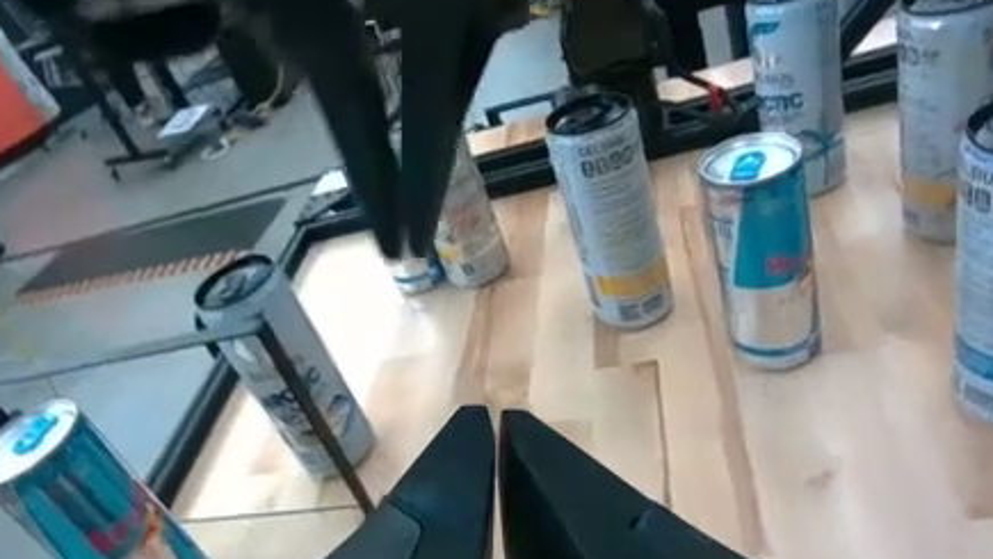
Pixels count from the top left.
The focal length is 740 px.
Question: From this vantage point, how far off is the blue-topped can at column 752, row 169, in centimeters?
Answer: It's roughly 38.5 centimeters from the lens.

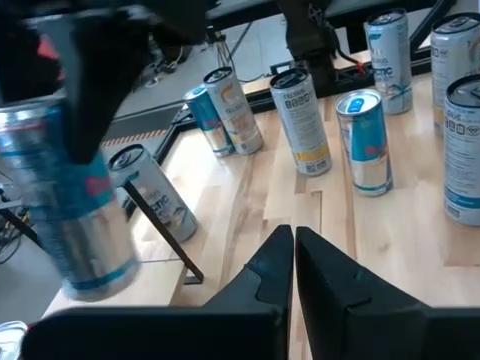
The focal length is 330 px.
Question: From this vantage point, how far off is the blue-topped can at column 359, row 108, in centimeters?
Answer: It's roughly 36.4 centimeters from the lens.

